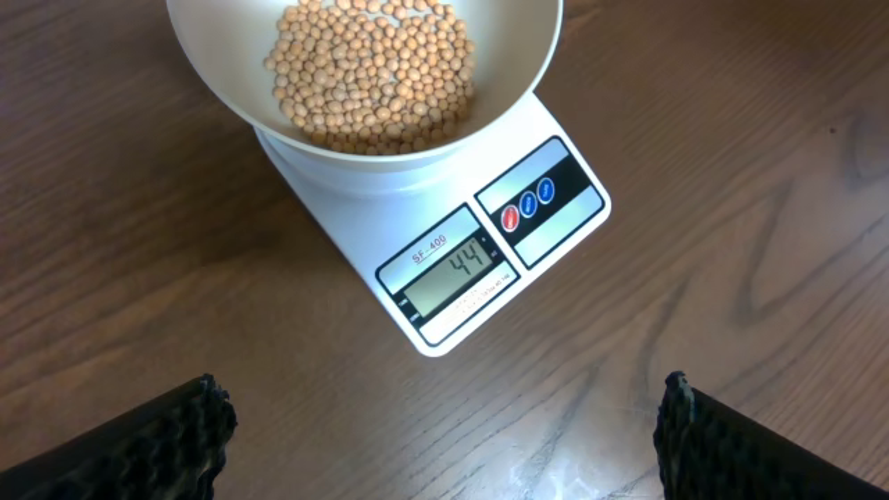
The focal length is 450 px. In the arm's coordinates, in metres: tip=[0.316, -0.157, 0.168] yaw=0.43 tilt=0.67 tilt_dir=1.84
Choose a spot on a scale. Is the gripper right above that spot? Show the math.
Scale: at (459, 271)
Where the gripper would land: (408, 367)
Gap right in the image ~ 0.027 m
Gap up in the image ~ 0.055 m
Image right, in the arm's axes = (cos(yaw), sin(yaw)) = (cos(0.43), sin(0.43)) = (0.909, 0.417)
Image up, in the arm's axes = (-sin(yaw), cos(yaw)) = (-0.417, 0.909)
Move = gap right * image right + gap up * image up = 0.027 * (0.909, 0.417) + 0.055 * (-0.417, 0.909) = (0.002, 0.061) m
Goal = tip + move = (0.316, -0.157) + (0.002, 0.061) = (0.318, -0.096) m
Length of the move = sqrt(0.002**2 + 0.061**2) = 0.061 m
Lined up (within 0.02 m)? 0.061 >= 0.02, so no
